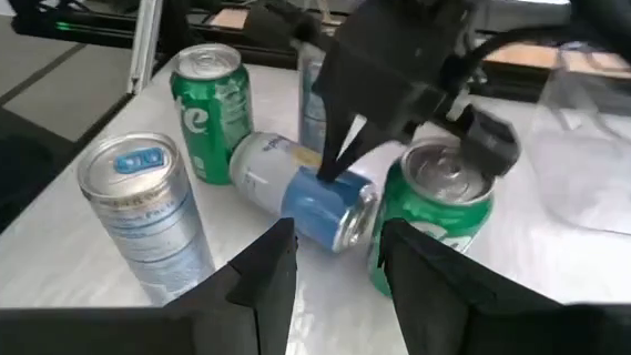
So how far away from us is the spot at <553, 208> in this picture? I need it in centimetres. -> 36.7 cm
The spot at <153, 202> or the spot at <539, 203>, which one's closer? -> The spot at <153, 202>
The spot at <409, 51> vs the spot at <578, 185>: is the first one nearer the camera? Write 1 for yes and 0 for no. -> 1
